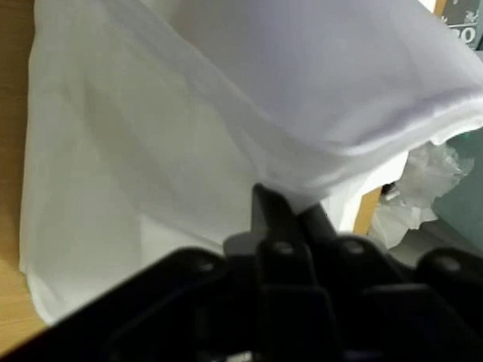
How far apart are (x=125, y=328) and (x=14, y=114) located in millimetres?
324

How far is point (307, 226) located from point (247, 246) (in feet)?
0.05

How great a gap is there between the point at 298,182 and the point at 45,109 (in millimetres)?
260

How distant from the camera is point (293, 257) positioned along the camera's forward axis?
0.13 m

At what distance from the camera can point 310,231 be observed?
143mm

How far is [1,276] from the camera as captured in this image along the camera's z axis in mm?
440

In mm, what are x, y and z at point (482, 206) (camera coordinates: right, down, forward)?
(444, 46, 1139)

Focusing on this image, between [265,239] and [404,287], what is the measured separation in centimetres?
3.4

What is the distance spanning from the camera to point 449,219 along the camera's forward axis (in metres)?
1.19

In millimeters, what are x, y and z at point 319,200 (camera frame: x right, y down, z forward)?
(20, 5, 157)

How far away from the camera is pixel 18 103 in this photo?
1.252ft

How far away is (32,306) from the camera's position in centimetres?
46.7

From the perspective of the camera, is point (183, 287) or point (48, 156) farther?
point (48, 156)

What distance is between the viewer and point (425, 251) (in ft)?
4.15

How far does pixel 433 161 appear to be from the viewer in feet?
3.77

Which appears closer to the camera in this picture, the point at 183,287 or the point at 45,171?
the point at 183,287

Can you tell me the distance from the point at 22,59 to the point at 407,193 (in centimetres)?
96.3

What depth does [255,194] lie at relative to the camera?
0.16 meters

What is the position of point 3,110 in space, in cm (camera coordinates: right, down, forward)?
(-16.3, -4.9, 37.9)

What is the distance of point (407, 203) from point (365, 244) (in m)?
1.12
